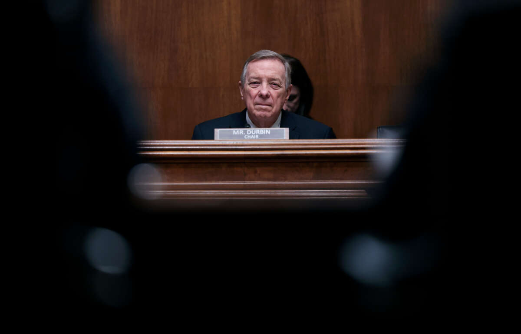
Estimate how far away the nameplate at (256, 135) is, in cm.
532.3
